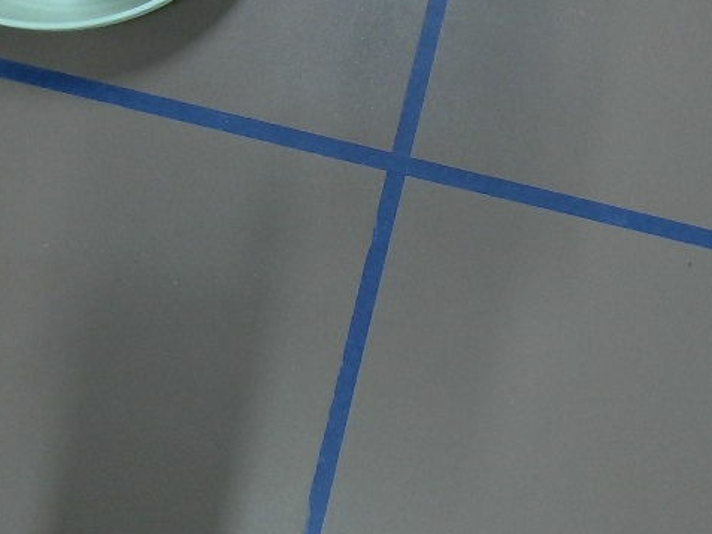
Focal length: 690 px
Along the camera's viewing axis, the point at (176,133) is 361 mm out.
The distance between the camera and the point at (179,106) comes out to 363 mm.
The camera sees the point at (400,157) at a depth of 366 mm.
The estimated depth of the point at (400,478) from the camera is 353 mm.
